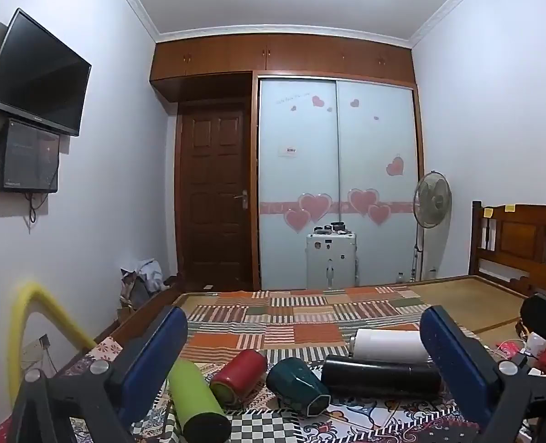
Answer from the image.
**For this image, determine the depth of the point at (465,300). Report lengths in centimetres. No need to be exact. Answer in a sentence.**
From the viewpoint of this photo, the point at (465,300) is 114 centimetres away.

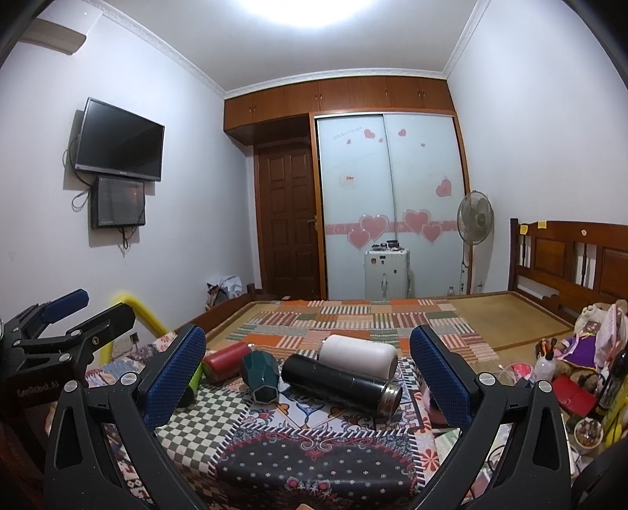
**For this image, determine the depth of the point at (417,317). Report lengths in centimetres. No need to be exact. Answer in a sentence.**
From the viewpoint of this photo, the point at (417,317) is 115 centimetres away.

